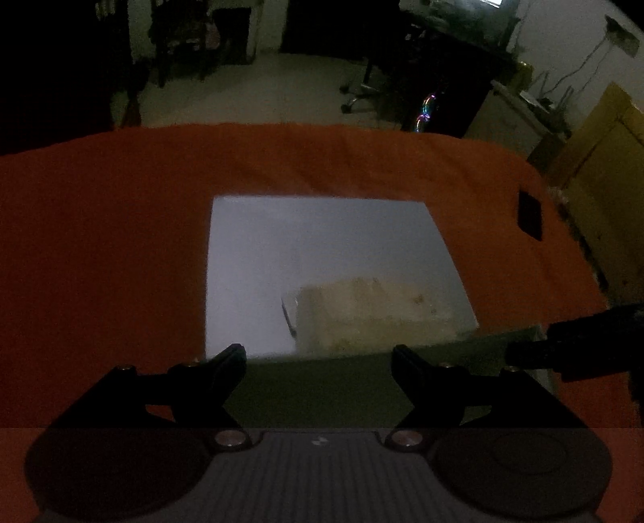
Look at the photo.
Input: What's the distance to pixel (189, 303) from the camera position?
a. 75.3 cm b. 34.3 cm
Output: b. 34.3 cm
Input: Distance of pixel (373, 71) from the lens?
a. 183.4 cm b. 108.1 cm
Output: a. 183.4 cm
Input: Along the viewing direction, how far away is pixel (460, 180)?
a. 59.6 cm b. 27.7 cm
Output: a. 59.6 cm
Input: Along the viewing direction, how far away is pixel (192, 261)?
a. 81.6 cm b. 37.5 cm
Output: b. 37.5 cm
Input: Which one is deeper in the image, pixel (188, 38) or pixel (444, 276)?
a. pixel (188, 38) b. pixel (444, 276)
Output: a. pixel (188, 38)
Input: I want to know how far pixel (321, 198) is from the camera.
a. 44.0 cm b. 21.0 cm c. 10.0 cm
Output: a. 44.0 cm
Input: From pixel (189, 303), how far is pixel (188, 38)?
a. 223.5 cm b. 140.3 cm c. 356.1 cm d. 567.3 cm
Output: a. 223.5 cm
